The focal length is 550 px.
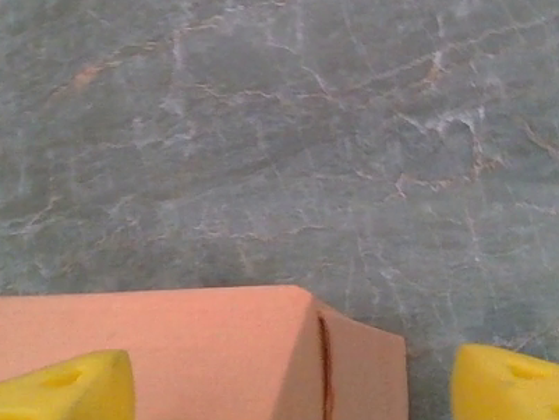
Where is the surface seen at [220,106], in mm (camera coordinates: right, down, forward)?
(-29, -52, 270)

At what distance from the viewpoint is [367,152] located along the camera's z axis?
0.237 metres

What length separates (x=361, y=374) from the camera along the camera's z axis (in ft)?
0.508

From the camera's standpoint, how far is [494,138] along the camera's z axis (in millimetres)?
218

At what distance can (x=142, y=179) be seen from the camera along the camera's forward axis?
27.8 cm

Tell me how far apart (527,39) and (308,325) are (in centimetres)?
16.8

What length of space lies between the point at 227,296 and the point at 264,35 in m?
0.173

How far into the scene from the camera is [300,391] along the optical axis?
118 mm

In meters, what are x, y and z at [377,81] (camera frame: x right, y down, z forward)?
(0.044, -0.058, 0.242)

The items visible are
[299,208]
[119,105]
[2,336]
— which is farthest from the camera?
[119,105]

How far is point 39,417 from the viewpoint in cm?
7.1

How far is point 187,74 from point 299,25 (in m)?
0.064

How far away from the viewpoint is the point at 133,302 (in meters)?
0.146

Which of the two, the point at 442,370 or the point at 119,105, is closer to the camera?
the point at 442,370

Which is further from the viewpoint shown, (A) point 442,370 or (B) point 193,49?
(B) point 193,49

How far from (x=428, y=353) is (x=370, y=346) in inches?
2.23

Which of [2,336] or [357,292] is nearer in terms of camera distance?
[2,336]

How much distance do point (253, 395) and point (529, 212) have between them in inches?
5.71

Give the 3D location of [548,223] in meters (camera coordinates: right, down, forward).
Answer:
(0.102, 0.005, 0.205)

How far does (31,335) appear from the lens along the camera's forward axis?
0.150 meters

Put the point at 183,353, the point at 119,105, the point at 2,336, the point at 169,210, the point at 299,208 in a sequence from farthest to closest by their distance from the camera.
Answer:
the point at 119,105 → the point at 169,210 → the point at 299,208 → the point at 2,336 → the point at 183,353

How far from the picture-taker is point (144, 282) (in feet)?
0.870

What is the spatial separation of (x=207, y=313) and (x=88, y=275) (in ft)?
0.541
